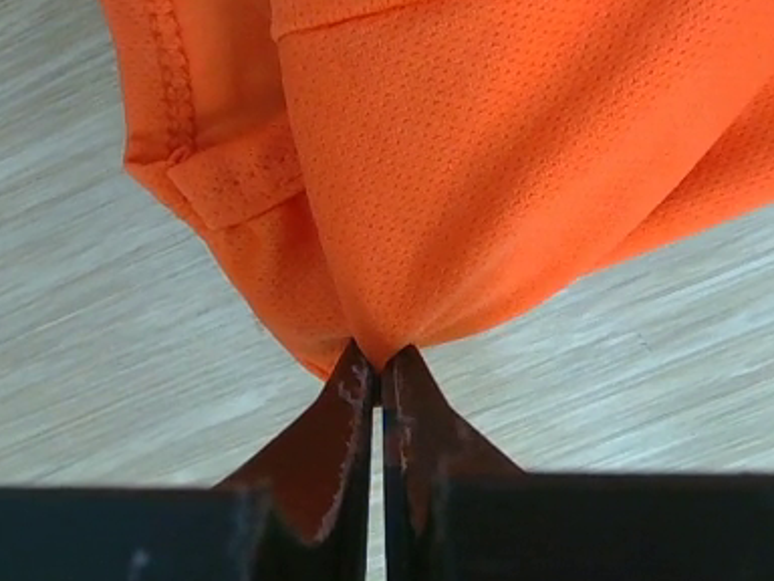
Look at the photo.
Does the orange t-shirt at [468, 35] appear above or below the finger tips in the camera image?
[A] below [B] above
B
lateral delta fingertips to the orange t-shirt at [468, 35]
right by 0.014 m
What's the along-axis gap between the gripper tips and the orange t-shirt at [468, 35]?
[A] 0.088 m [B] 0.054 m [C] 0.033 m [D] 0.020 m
D
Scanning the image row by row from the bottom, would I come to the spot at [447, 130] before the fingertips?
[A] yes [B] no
B
